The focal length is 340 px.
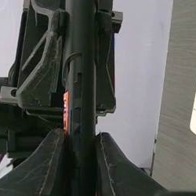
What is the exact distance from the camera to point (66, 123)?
135mm

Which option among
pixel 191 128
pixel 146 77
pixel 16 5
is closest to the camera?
pixel 191 128

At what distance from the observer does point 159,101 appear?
0.763 meters

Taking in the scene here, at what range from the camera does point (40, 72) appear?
0.599 ft

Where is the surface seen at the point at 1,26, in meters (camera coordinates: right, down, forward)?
(-0.191, -0.142, 0.664)

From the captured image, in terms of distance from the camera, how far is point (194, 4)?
567 millimetres

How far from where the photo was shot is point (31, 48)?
9.20 inches

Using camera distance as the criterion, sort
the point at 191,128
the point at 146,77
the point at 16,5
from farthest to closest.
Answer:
1. the point at 146,77
2. the point at 16,5
3. the point at 191,128

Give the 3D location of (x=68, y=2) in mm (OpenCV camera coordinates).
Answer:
(-14, -44, 156)

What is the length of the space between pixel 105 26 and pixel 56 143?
0.067 metres

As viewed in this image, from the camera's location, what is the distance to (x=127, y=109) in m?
0.748

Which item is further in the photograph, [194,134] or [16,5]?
[16,5]

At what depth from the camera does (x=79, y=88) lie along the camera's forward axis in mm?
137

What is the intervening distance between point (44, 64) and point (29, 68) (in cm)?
4.5

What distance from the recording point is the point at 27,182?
87mm

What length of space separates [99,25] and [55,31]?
0.070ft

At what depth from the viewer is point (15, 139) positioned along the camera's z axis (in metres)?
0.318

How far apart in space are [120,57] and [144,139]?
0.194 meters

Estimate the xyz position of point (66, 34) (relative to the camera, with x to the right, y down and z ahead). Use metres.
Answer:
(-0.014, -0.029, 0.153)

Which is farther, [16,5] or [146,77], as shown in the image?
[146,77]

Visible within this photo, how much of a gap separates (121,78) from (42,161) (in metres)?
0.638

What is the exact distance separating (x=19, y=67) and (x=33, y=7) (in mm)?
45
